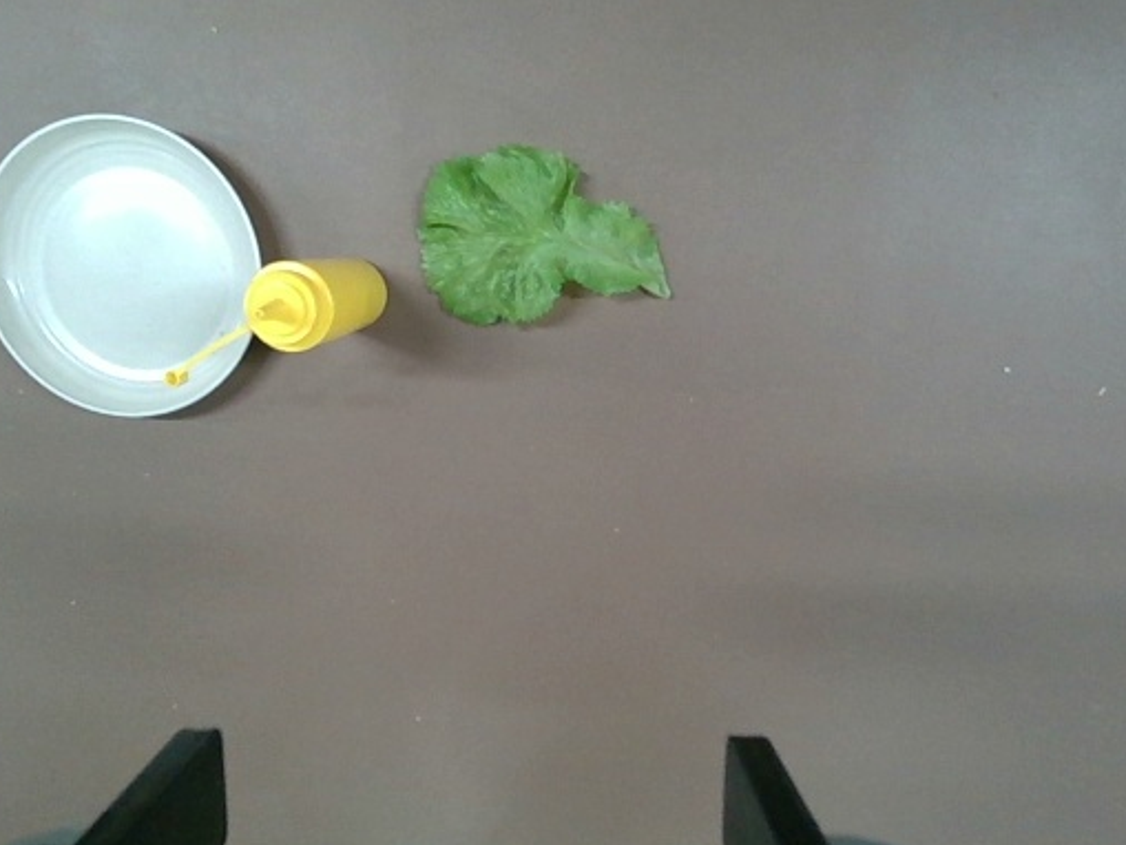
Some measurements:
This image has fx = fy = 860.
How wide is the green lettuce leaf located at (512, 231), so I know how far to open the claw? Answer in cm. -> 10.1 cm
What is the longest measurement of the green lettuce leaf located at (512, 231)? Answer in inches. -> 5.6 in
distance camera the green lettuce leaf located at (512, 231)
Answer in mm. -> 556 mm
